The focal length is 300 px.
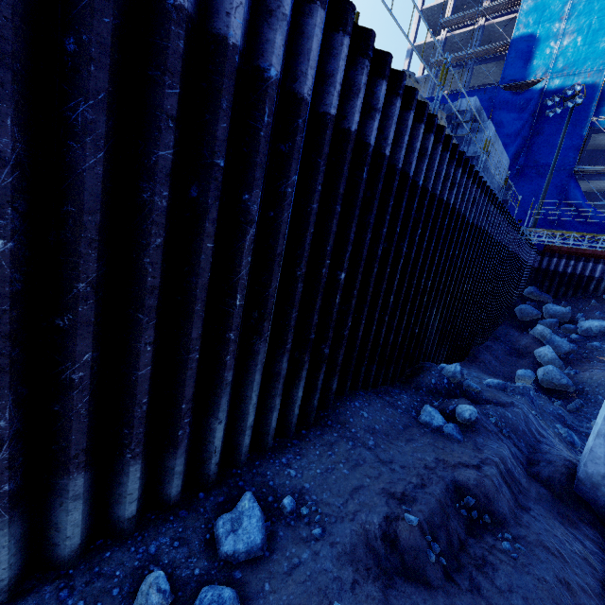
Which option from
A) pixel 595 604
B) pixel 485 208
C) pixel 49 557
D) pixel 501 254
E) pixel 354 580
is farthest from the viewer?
pixel 501 254

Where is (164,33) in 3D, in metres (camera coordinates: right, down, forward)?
(-1.07, -2.10, 2.36)

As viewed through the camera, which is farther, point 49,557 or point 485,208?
point 485,208

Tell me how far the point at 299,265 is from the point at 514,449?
21.1ft

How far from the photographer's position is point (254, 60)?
3.03m

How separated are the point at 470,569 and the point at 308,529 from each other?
2280 millimetres

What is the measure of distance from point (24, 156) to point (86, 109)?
524 millimetres

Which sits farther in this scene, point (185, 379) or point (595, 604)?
point (595, 604)

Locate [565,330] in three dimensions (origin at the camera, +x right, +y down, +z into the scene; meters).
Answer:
(16.33, 1.73, 18.77)

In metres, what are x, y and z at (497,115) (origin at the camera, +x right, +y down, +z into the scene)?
(19.40, -18.55, 30.06)

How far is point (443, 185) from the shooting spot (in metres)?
7.09

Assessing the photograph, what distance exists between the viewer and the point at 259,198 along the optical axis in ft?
11.0

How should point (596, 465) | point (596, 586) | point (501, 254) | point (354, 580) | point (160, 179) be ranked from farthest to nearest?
point (501, 254), point (596, 465), point (596, 586), point (354, 580), point (160, 179)

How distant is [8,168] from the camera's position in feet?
6.32

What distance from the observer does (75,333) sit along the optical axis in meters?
2.44

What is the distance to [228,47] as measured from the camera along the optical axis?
270cm

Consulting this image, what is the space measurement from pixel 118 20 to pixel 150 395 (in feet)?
10.2

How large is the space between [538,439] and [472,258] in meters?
5.66

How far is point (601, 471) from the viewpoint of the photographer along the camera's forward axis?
5.81m

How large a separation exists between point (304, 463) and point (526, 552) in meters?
3.47

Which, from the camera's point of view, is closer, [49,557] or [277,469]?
[49,557]

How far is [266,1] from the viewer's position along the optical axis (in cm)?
294

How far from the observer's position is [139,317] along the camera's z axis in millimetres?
2791
